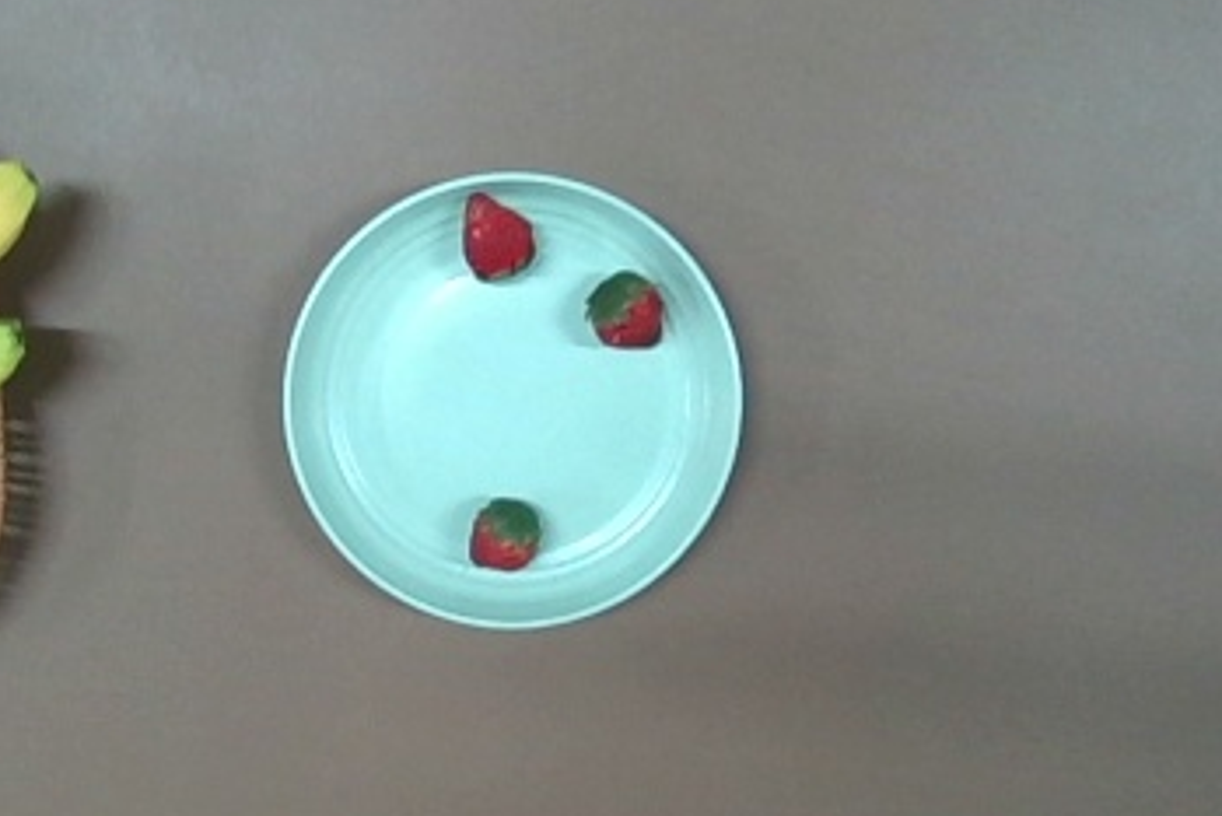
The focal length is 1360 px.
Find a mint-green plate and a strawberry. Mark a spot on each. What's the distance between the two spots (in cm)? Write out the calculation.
Mint-green plate: at (442, 390), depth: about 61.1 cm
Strawberry: at (495, 232), depth: about 57.0 cm
Difference across the image: about 6.7 cm
Depth difference = 61.1 - 57.0 = 4.1 cm
Straight-line distance = sqrt(difference across the image^2 + depth difference^2) = sqrt(6.7^2 + 4.1^2) = 7.9 cm
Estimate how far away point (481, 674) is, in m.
0.641
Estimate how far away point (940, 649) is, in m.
0.637
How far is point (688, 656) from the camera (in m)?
0.638
